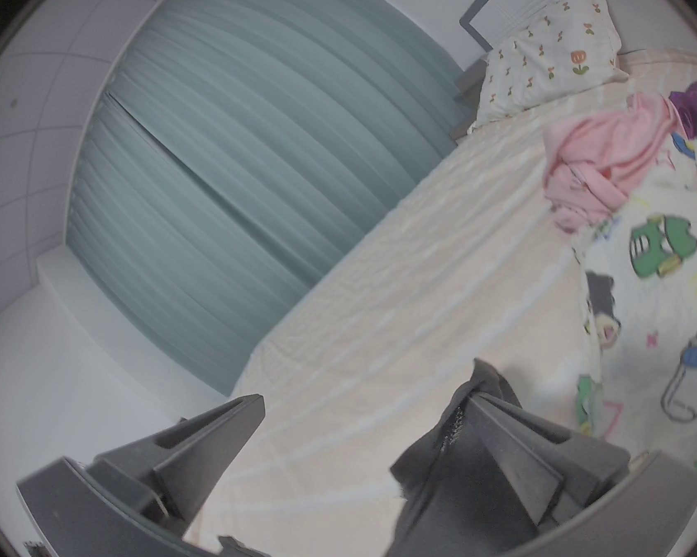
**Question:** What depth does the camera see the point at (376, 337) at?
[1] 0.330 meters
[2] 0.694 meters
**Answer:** [1] 0.330 meters

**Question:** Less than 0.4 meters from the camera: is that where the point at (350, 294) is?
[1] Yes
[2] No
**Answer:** [2] No

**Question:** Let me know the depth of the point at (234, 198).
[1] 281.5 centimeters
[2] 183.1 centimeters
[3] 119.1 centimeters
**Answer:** [3] 119.1 centimeters

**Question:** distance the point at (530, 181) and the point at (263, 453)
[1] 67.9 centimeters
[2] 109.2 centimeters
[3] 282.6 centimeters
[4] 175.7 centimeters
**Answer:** [1] 67.9 centimeters

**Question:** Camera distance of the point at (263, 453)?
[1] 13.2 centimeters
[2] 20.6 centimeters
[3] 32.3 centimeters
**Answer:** [3] 32.3 centimeters

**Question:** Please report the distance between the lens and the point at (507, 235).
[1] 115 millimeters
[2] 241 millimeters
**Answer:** [2] 241 millimeters

